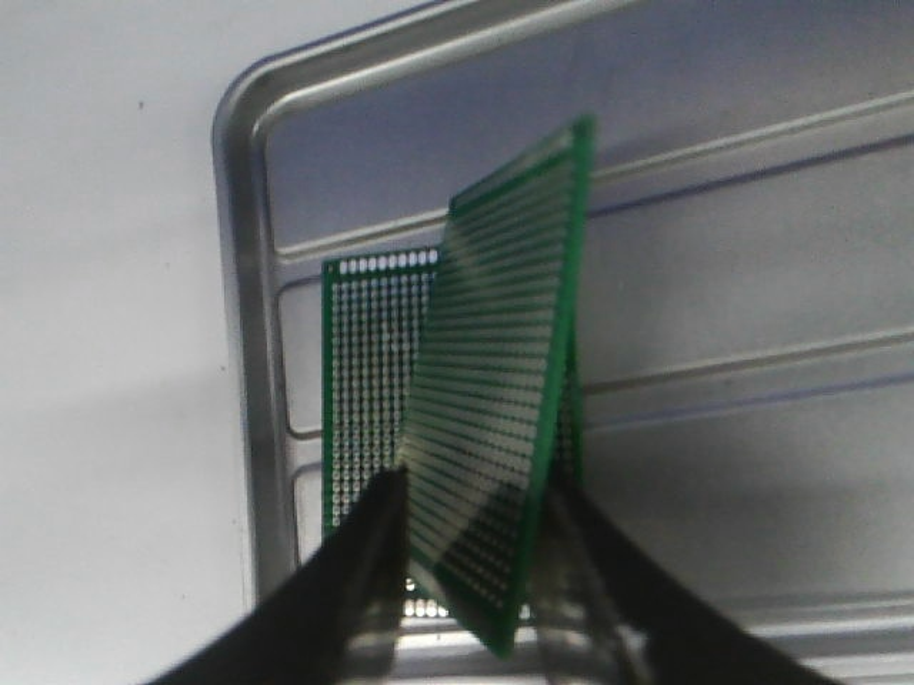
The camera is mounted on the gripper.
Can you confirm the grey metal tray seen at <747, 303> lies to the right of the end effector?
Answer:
yes
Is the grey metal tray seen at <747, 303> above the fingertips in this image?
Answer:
yes
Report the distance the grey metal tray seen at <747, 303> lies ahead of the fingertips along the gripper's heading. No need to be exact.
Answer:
approx. 4 centimeters
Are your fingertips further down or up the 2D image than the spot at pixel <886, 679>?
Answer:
up
